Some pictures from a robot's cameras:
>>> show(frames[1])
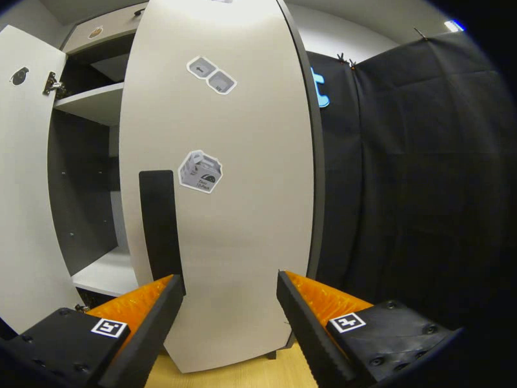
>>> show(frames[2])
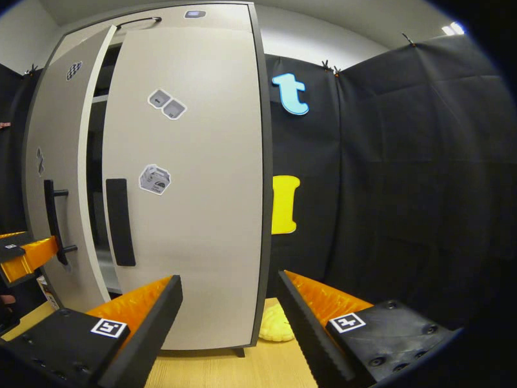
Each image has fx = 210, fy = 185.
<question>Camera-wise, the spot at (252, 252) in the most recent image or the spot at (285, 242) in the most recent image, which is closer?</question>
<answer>spot at (252, 252) in the most recent image</answer>
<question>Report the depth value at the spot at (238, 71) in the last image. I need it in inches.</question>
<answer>11.3</answer>
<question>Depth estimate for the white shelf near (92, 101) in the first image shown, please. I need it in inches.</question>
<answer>10.5</answer>
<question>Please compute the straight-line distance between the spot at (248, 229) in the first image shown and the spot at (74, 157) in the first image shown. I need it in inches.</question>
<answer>16.9</answer>
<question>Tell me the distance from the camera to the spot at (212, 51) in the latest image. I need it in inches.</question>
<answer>10.6</answer>
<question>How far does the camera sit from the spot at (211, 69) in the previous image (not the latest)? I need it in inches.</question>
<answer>9.0</answer>
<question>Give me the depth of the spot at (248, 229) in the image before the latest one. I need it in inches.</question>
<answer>10.5</answer>
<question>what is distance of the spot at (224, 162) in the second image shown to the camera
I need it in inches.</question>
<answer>11.6</answer>
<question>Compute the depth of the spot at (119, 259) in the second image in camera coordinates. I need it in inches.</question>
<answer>8.7</answer>
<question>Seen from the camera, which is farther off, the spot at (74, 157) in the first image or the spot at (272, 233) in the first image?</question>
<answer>spot at (74, 157) in the first image</answer>
